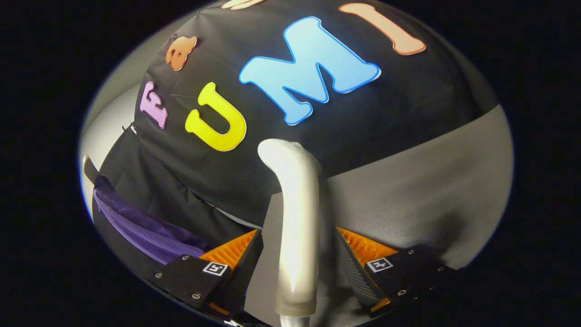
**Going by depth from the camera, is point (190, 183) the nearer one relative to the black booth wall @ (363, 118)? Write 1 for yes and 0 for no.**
0

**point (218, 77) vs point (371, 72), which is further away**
point (218, 77)

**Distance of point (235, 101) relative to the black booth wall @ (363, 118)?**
0.443 meters

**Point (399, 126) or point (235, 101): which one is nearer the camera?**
point (399, 126)

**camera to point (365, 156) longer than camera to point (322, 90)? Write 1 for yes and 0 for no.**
1

